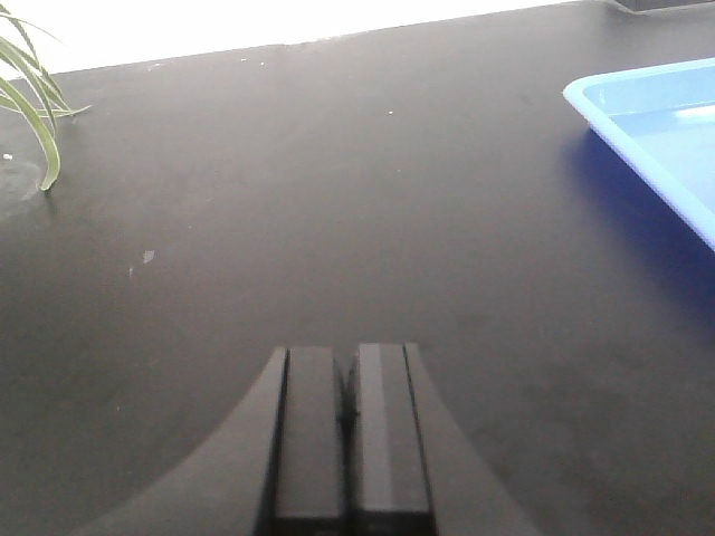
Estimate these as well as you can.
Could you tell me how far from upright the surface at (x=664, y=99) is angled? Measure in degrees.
17

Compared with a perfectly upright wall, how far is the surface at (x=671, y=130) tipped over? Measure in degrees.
90

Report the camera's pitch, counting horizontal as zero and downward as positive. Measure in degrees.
39

